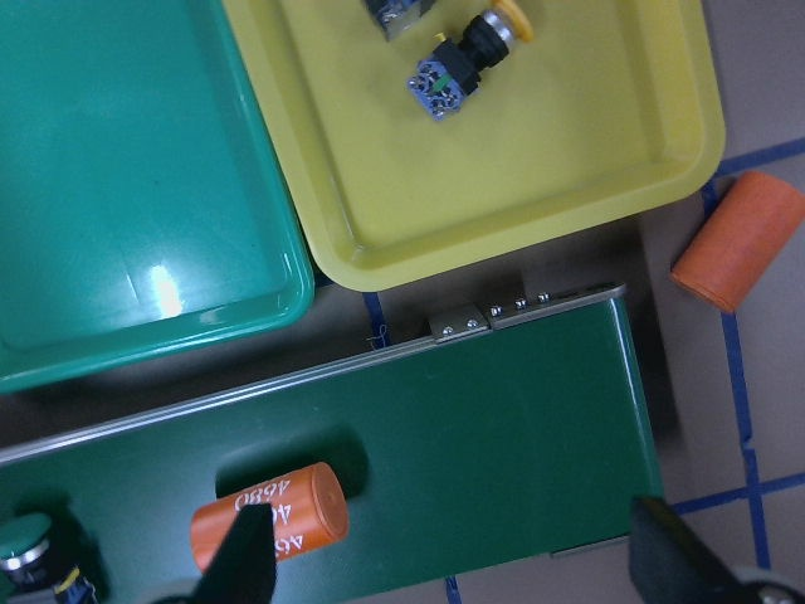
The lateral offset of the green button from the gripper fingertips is 0.24 m left.
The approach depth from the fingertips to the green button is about 0.18 m.
